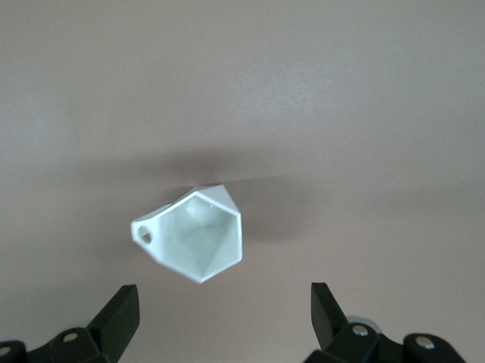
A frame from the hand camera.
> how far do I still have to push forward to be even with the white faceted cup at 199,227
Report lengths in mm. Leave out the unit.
204
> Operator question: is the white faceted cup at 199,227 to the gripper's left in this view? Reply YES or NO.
YES.
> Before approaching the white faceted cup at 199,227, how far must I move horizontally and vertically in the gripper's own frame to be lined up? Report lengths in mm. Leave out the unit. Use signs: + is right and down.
(-43, 20)
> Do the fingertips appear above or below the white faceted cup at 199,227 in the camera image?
Below.
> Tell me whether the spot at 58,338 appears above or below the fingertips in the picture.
Below.
